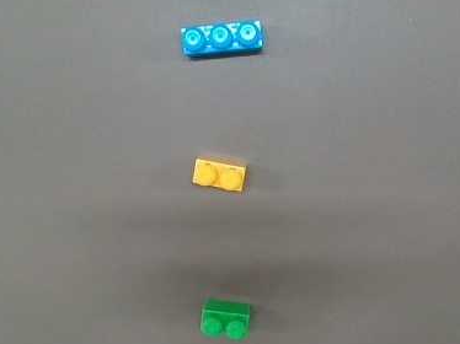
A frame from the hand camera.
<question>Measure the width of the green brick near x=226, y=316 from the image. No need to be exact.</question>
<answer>Looks like 5 cm.</answer>
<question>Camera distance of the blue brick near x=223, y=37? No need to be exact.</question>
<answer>I'd estimate 55 cm.</answer>
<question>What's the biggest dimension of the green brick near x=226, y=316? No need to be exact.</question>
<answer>Estimated 6 cm.</answer>
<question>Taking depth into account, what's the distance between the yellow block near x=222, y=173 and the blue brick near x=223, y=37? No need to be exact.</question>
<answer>About 16 cm, straight-line.</answer>
